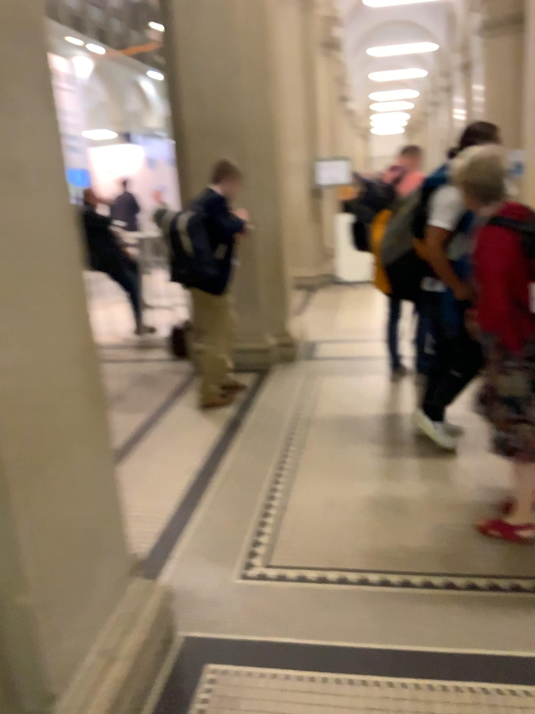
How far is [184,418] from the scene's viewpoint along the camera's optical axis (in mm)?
4184

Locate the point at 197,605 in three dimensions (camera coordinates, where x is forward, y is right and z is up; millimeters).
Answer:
(2254, -264, -935)

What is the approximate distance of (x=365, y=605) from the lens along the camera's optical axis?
7.23 ft

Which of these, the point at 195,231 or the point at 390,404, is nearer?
the point at 195,231

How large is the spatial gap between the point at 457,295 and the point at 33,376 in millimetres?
1639

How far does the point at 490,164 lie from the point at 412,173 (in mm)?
1935

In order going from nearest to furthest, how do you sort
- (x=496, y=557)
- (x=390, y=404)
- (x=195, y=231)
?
(x=496, y=557) → (x=195, y=231) → (x=390, y=404)

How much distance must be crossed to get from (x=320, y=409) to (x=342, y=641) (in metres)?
2.20

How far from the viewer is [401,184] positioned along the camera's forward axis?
4098 mm

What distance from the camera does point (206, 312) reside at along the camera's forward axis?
164 inches

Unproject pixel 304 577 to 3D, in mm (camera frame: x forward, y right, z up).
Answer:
(2375, 138, -875)

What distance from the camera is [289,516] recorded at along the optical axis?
9.29 feet

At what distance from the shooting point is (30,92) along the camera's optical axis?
1466mm

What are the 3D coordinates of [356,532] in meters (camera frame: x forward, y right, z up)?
(2.66, 0.39, -0.78)

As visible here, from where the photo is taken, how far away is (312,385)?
4.64 m

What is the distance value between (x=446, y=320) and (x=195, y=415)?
1.85 m

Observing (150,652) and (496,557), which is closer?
(150,652)

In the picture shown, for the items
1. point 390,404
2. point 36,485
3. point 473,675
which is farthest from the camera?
point 390,404

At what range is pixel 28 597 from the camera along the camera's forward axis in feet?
4.68

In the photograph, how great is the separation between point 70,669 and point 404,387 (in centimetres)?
328

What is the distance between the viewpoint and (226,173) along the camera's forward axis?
4.03 m

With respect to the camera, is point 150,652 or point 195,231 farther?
point 195,231

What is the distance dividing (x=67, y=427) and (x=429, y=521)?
5.76ft
